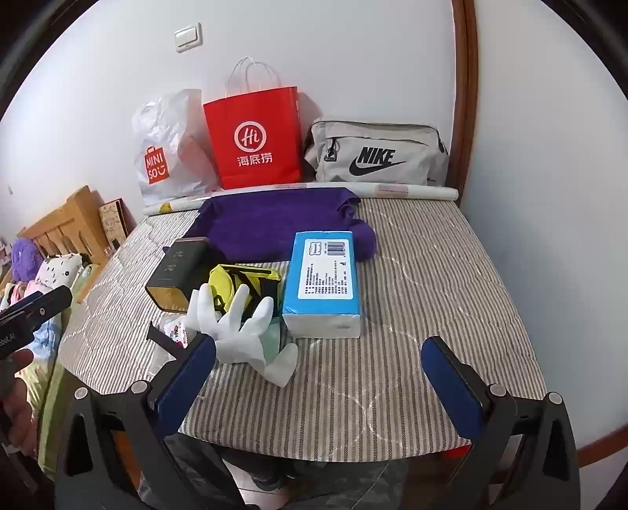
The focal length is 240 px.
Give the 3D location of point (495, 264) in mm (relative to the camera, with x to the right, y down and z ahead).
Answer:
(486, -8, 536)

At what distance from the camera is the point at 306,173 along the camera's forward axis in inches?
25.59

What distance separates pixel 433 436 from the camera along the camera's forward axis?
0.655 feet

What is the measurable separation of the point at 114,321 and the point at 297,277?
37.0cm

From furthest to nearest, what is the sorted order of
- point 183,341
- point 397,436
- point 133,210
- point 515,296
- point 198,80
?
1. point 133,210
2. point 198,80
3. point 515,296
4. point 183,341
5. point 397,436

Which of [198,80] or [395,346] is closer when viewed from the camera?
[395,346]

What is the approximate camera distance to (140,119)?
44.0cm

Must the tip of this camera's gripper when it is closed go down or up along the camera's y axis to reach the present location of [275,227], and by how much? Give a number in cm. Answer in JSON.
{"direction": "up", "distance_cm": 11.7}

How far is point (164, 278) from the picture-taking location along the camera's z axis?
313 mm

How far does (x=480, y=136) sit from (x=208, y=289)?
2.522 ft

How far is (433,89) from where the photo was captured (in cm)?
51.6

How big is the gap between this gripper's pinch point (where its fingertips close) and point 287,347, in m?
0.18

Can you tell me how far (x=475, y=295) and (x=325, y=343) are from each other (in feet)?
0.85

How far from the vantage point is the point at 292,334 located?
29.8cm

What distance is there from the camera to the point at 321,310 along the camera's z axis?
10.53 inches

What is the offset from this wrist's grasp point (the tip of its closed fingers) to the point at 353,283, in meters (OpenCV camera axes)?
(0.041, -0.016, 0.164)

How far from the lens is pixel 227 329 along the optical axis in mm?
243

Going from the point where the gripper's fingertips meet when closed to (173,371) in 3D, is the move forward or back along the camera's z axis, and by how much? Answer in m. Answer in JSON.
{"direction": "back", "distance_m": 0.057}

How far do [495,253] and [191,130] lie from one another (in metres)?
0.89

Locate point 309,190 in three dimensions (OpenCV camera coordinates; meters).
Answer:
(-0.021, -0.179, 0.542)

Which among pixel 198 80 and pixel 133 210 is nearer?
pixel 198 80

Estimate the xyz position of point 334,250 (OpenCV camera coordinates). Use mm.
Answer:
(22, -23, 340)

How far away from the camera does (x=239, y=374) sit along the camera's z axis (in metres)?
0.27

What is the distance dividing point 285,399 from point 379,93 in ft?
2.45

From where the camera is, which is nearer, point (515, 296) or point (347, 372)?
point (347, 372)

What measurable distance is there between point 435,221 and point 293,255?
0.35m

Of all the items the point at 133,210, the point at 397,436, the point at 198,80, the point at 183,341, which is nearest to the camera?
the point at 397,436
